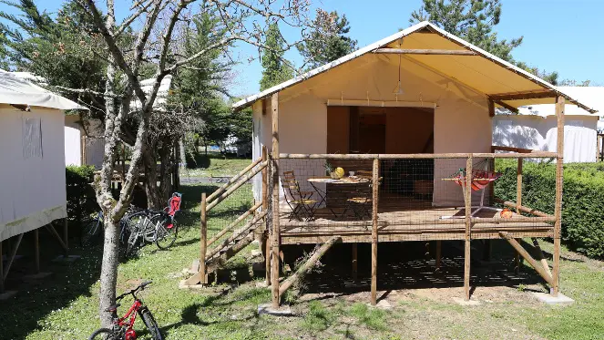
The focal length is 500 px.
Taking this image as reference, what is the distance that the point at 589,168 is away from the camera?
15602mm

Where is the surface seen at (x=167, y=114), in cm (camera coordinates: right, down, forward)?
(-385, -159, 1428)

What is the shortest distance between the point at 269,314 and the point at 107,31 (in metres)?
4.42

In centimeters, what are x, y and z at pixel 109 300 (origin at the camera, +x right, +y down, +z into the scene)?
(-237, 160, 616)

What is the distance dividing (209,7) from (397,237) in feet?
14.8

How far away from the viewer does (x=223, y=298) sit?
26.1ft

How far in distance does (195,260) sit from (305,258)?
2.54 m

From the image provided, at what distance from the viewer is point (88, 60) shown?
12992 mm

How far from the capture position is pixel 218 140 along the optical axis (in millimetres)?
36594

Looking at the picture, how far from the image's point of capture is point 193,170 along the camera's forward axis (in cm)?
2870

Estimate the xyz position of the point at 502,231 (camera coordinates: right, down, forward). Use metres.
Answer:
(3.33, 1.03, 8.31)

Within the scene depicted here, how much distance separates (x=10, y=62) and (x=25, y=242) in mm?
6470

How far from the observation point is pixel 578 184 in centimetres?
1108

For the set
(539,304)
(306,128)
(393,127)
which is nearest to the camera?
(539,304)

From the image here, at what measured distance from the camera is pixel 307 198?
9.54m

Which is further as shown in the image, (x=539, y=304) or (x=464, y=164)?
(x=464, y=164)

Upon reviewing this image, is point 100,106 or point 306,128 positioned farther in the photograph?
point 100,106

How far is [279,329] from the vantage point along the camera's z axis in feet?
22.4

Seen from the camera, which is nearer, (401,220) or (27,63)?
(401,220)

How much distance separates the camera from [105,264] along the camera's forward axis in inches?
241

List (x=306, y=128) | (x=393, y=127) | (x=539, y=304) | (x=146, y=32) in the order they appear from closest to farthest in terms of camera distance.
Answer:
(x=146, y=32)
(x=539, y=304)
(x=306, y=128)
(x=393, y=127)

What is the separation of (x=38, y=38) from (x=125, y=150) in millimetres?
4040

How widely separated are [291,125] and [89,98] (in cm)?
765
